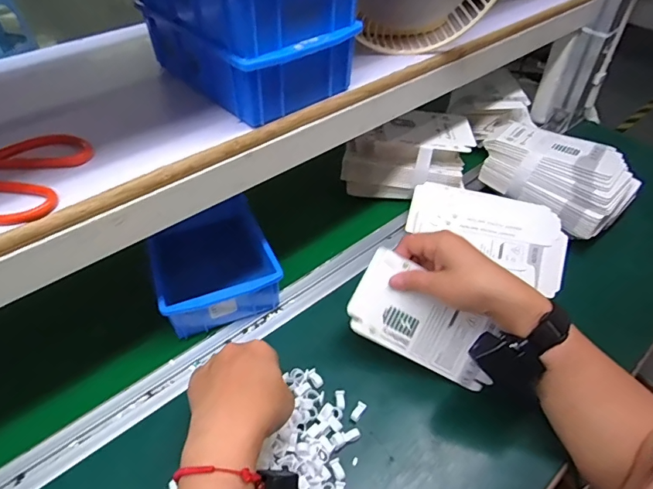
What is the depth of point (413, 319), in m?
0.46
